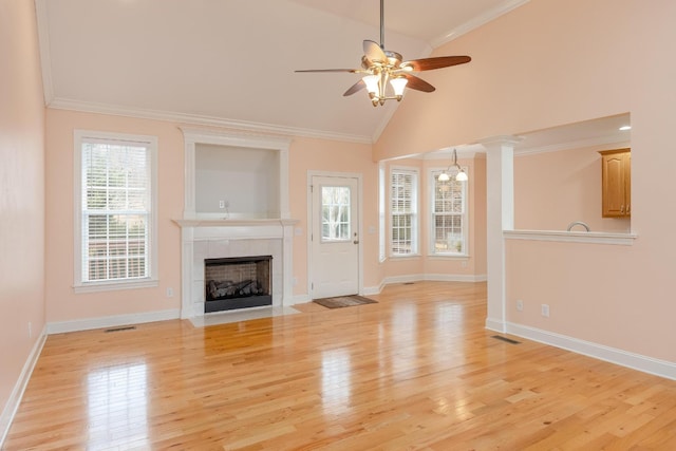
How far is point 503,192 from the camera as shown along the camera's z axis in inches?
187

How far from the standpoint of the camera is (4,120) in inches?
98.3

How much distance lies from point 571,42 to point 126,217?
18.2 feet

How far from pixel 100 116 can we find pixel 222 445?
445 cm

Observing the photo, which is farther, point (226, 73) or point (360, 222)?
point (360, 222)

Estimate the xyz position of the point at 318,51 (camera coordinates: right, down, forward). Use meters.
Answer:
(-0.25, -2.23, 5.07)

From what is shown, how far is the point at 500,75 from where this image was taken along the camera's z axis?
4.63 m

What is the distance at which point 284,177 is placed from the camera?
20.8 feet

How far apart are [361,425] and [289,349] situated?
1.73 meters

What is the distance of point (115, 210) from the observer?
5.16 meters

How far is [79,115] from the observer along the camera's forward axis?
493cm

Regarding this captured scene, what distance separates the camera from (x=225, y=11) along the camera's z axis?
428cm

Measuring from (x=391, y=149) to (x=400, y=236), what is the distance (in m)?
2.54

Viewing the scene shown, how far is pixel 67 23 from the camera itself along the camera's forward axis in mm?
4020

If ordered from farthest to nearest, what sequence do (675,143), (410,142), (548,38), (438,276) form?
(438,276) → (410,142) → (548,38) → (675,143)

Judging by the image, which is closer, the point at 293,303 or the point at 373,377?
the point at 373,377

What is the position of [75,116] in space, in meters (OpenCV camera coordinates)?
(-3.25, -1.35, 4.91)

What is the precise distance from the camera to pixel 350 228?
7.04m

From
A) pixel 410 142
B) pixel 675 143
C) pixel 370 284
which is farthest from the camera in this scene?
pixel 370 284

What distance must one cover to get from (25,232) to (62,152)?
1.93 meters

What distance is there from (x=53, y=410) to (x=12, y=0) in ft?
9.45

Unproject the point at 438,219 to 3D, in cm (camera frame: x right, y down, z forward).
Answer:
(224, -14, 880)
